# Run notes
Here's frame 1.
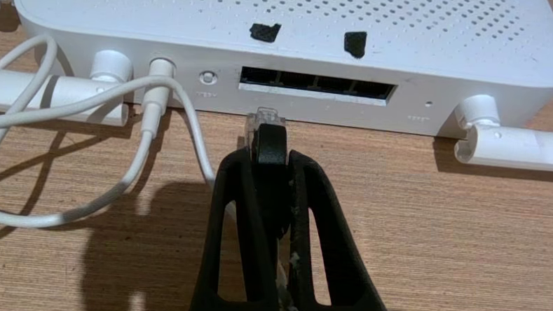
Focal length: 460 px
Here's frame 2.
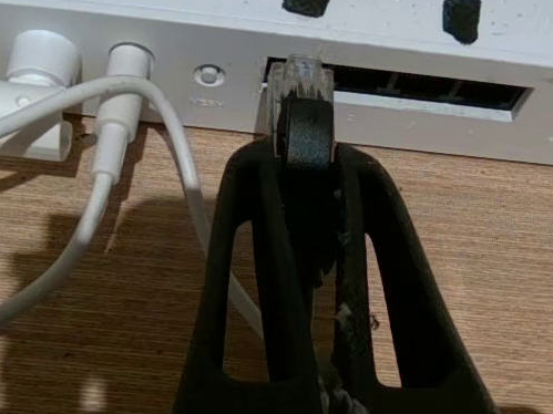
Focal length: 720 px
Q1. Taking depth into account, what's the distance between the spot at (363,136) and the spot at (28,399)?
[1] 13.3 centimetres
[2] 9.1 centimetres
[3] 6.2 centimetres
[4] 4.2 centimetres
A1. [2]

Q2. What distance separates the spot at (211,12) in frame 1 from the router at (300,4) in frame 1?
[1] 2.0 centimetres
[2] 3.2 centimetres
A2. [2]

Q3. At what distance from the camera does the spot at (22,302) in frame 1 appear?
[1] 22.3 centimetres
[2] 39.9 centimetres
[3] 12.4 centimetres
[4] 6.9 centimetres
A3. [3]

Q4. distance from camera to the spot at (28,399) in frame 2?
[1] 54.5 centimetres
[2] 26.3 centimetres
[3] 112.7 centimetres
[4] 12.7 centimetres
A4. [4]

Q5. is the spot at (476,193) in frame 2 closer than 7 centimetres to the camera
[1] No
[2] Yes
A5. [1]

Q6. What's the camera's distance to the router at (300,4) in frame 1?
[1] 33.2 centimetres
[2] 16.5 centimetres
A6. [2]

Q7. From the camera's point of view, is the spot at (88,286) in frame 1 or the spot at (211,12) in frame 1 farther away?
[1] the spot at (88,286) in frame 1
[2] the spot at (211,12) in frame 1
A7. [2]

